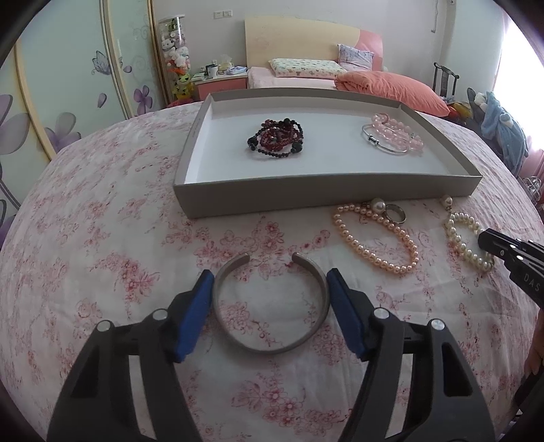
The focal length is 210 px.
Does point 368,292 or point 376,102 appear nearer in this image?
point 368,292

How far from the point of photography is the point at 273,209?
0.503 feet

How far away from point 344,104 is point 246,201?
254 mm

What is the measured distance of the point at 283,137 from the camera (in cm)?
21.5

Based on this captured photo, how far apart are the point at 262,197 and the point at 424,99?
4.634 ft

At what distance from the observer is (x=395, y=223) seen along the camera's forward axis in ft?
0.480

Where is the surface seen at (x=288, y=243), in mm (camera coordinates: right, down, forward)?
(12, 15, 139)

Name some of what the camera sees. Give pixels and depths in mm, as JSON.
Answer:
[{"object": "grey tray", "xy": [323, 195], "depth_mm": 146}, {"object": "metal cuff", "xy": [270, 306], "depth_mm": 113}]

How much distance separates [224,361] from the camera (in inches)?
3.64

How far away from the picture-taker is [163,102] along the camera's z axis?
165.6 cm

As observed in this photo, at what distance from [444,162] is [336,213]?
8.53 inches

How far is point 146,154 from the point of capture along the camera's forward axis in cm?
21.7

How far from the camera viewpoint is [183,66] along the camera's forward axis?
1.412 meters

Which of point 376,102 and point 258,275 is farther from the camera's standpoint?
point 376,102

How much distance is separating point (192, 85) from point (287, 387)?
211.4 centimetres

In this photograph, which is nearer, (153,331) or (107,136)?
(153,331)

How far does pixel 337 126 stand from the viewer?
244 millimetres

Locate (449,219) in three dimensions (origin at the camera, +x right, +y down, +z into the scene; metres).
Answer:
(0.174, -0.002, 0.149)
